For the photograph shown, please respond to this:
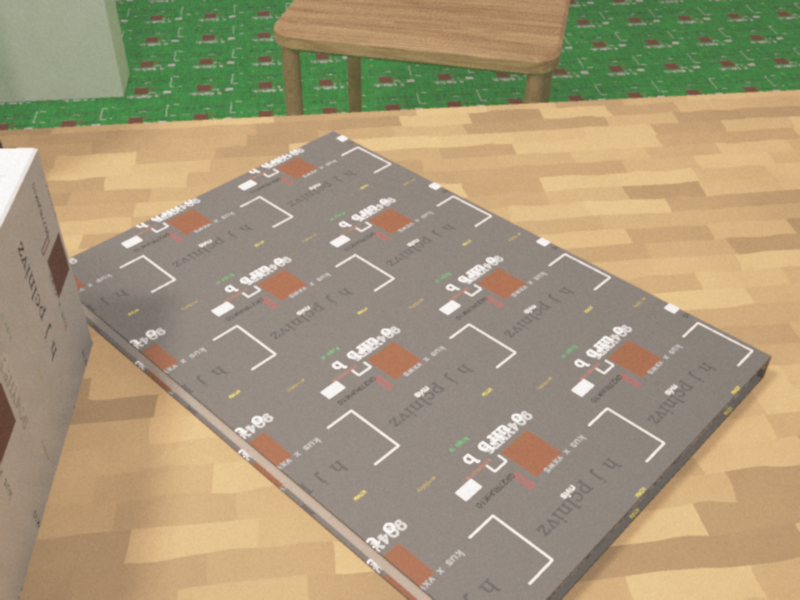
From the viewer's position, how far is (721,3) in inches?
104.16

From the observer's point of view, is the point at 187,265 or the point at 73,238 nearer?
the point at 187,265

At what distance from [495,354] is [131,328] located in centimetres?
12.3

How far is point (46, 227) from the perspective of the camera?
0.871 ft

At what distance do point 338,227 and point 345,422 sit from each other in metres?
0.102

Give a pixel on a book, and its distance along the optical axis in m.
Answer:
[417, 368], 0.288 m

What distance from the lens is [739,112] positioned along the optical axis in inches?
17.55

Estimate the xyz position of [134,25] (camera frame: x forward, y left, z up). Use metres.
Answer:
(2.473, 0.738, 0.763)

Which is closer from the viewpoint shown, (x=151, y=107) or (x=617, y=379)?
(x=617, y=379)

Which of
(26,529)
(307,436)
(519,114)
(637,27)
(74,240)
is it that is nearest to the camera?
(26,529)

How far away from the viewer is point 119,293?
31.5cm

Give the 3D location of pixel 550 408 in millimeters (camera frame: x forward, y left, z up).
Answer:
(275, -47, -34)

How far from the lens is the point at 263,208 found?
1.170ft

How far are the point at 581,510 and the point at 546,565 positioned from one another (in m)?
0.021

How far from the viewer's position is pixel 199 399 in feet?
0.906

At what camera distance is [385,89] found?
2196 mm

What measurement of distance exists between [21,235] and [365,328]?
112 millimetres

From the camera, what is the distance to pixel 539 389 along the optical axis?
0.281 meters
